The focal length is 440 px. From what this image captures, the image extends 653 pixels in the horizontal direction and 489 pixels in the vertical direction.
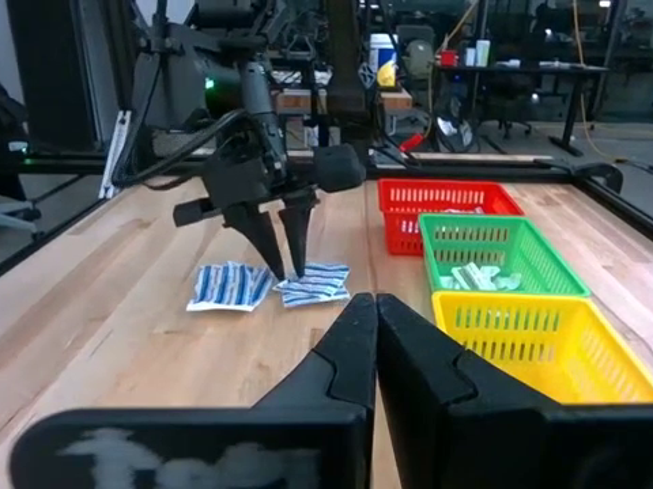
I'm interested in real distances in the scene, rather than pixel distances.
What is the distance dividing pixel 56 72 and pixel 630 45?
479.0cm

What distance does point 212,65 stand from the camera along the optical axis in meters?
0.348

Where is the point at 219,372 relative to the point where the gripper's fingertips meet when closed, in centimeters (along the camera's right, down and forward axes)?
(-9.2, 7.5, 21.6)

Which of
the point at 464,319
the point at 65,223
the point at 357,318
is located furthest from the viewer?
the point at 65,223

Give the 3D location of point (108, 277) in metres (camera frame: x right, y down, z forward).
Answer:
(-0.220, 0.034, 0.453)

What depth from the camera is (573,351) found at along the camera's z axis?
306mm

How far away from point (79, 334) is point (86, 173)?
52.4cm

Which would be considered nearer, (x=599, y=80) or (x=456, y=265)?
(x=456, y=265)

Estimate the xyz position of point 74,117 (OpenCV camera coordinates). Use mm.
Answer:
(-2050, -1035, 3651)

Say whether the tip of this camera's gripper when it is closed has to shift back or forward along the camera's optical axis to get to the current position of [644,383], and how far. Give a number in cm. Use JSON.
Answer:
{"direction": "forward", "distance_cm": 12.8}

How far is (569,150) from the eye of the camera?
146.14 inches

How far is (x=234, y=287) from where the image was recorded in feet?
1.383

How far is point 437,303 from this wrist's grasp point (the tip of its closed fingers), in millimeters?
202

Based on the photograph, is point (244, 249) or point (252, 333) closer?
point (252, 333)

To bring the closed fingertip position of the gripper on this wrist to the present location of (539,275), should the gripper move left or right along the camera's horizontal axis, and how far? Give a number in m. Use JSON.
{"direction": "right", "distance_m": 0.178}

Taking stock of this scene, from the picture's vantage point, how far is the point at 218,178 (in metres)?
0.353

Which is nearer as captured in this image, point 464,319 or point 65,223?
point 464,319

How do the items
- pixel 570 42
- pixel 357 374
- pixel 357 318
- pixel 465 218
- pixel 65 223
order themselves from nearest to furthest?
pixel 357 374 → pixel 357 318 → pixel 465 218 → pixel 65 223 → pixel 570 42

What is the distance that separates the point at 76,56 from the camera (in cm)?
350.6

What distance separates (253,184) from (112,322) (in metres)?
0.172

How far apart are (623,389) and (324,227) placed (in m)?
0.377

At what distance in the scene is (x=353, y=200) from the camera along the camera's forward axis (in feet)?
2.156

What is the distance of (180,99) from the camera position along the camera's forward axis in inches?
12.99

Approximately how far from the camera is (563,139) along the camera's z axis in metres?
4.088

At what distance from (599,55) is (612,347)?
439.2 cm

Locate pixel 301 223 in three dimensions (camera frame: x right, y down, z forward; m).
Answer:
(-0.023, -0.019, 0.411)

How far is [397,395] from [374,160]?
0.728 meters
